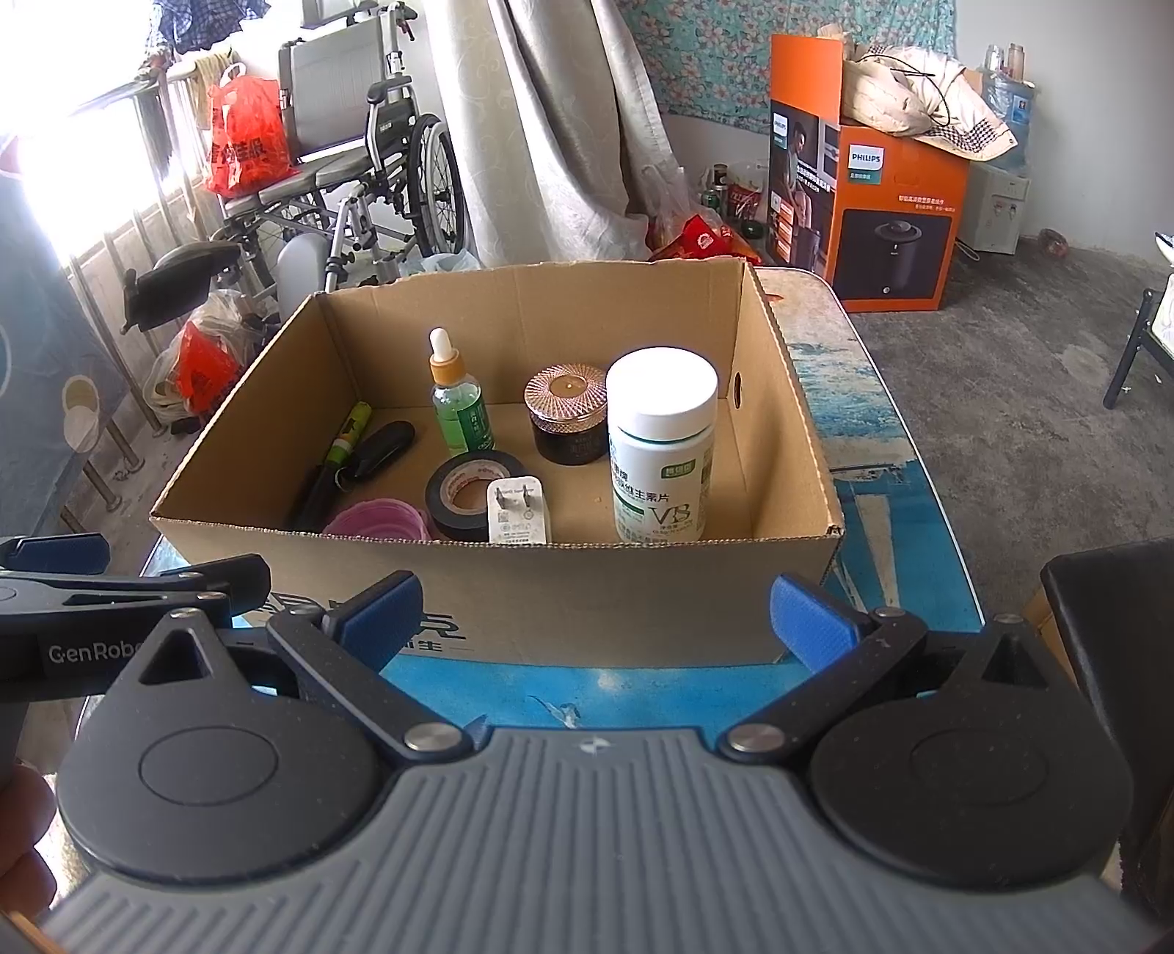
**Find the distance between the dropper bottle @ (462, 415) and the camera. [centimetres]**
Roughly 35.0 centimetres from the viewpoint.

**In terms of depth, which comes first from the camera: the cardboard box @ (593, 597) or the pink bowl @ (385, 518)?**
Looks like the cardboard box.

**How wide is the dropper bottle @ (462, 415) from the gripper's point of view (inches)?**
1.3 inches

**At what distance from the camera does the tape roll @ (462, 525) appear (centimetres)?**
It's about 32.4 centimetres away.

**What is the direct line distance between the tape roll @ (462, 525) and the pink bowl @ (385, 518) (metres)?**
approx 0.054 metres

